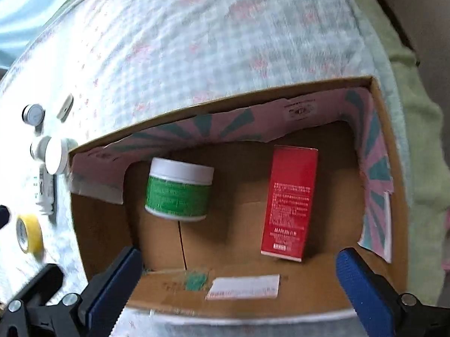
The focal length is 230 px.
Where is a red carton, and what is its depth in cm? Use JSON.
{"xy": [291, 204], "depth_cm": 20.2}
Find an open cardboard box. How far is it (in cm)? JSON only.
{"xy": [383, 138], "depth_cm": 13.4}
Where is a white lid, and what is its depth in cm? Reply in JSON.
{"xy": [182, 170], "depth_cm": 20.9}
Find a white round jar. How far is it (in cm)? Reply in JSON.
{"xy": [56, 155], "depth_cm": 30.6}
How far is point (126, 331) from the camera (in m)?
0.310
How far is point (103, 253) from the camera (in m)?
0.238
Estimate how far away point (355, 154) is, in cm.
21.6
